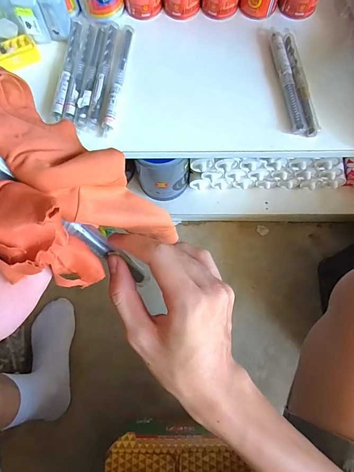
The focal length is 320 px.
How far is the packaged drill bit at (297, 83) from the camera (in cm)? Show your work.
Edges: (279, 31), (307, 137)
Real span ≈ 15.1 cm
Span in pixels = √((307 - 279)² + (137 - 31)²) = 110 px
Depth = focal length × real span / span in pixels = 320 × 15.1 / 110 = 43.9 cm
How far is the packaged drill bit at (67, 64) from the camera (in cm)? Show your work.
Edges: (79, 21), (56, 121)
Real span ≈ 14.6 cm
Span in pixels = √((79 - 56)² + (121 - 21)²) = 103 px
Depth = focal length × real span / span in pixels = 320 × 14.6 / 103 = 45.4 cm
